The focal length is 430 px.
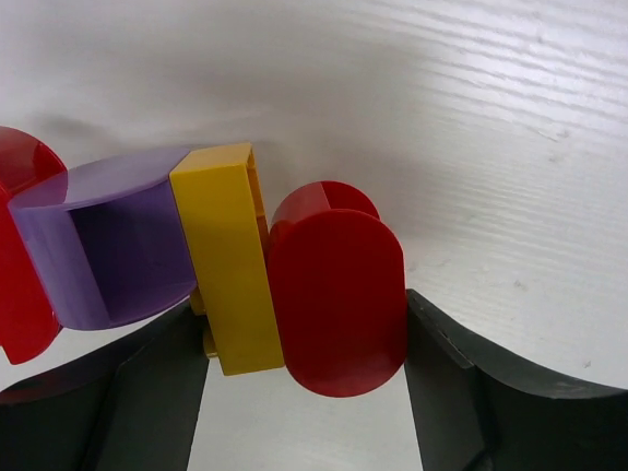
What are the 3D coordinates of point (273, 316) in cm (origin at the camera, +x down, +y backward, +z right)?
(2.3, -12.1, -1.1)

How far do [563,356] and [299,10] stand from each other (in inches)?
6.52

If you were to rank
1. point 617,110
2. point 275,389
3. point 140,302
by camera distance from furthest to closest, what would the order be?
point 275,389 → point 617,110 → point 140,302

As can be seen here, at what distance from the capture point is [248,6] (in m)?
0.15

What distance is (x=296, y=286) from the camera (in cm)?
11.9

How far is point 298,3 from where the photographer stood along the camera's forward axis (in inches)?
5.64

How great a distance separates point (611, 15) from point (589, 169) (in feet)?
0.15

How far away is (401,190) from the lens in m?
0.16

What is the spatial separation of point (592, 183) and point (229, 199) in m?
0.12

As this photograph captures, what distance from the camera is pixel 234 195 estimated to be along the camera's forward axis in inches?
4.27

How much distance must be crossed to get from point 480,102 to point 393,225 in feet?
0.17

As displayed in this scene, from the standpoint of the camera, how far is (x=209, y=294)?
0.386ft

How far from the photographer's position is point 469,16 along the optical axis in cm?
13.6

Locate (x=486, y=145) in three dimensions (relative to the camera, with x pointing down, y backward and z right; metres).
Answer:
(-0.031, -0.148, 0.060)

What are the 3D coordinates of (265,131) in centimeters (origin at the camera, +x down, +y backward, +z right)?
(-3.8, -16.0, -1.8)

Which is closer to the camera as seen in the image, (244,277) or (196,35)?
(244,277)

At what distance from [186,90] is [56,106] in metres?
0.06

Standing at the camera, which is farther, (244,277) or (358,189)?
(358,189)

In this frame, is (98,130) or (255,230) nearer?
(255,230)

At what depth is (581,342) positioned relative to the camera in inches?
6.61

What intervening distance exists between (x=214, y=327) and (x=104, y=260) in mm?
34

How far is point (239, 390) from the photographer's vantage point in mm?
207

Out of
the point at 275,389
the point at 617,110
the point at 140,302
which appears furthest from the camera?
the point at 275,389
